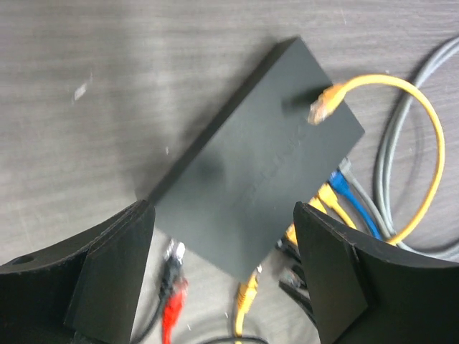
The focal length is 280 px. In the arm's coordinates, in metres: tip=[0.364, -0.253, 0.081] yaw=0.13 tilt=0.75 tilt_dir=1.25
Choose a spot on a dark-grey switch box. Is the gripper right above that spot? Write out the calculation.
Dark-grey switch box: at (225, 201)
Going straight down, the gripper lands at: (202, 189)
Error right in the image ≈ 0.016 m
Error up in the image ≈ -0.009 m
Image right, in the arm's axes = (cos(yaw), sin(yaw)) = (cos(0.13), sin(0.13)) = (0.992, 0.130)
Image up, in the arm's axes = (-sin(yaw), cos(yaw)) = (-0.130, 0.992)
Move = error right × image right + error up × image up = 0.016 × (0.992, 0.130) + (-0.009) × (-0.130, 0.992) = (0.017, -0.007) m
Goal = tip + move = (0.364, -0.253) + (0.017, -0.007) = (0.381, -0.260) m
Length of the move = √(0.017² + (-0.007)²) = 0.018 m
Lined up (within 0.02 m)? 0.018 < 0.02, so yes
